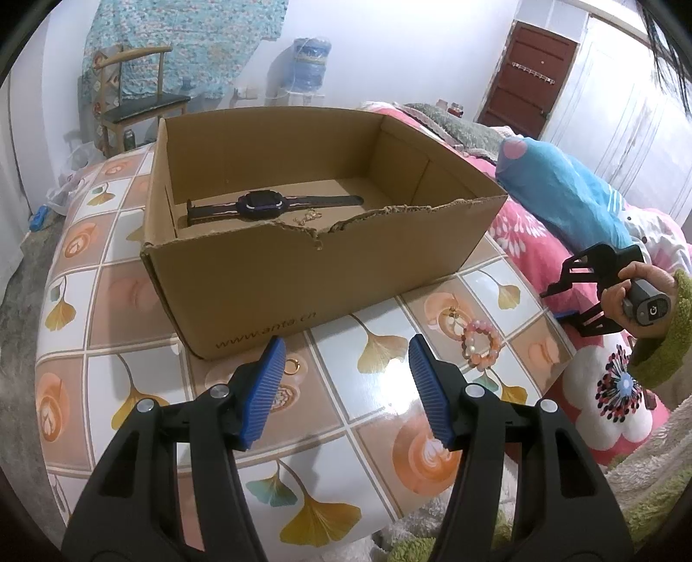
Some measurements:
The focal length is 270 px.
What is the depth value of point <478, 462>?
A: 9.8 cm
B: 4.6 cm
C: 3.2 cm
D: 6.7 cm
B
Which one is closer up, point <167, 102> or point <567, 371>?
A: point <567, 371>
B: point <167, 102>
A
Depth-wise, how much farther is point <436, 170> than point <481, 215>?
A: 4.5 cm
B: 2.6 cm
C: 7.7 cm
C
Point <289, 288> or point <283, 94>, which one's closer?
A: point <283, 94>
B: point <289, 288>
B
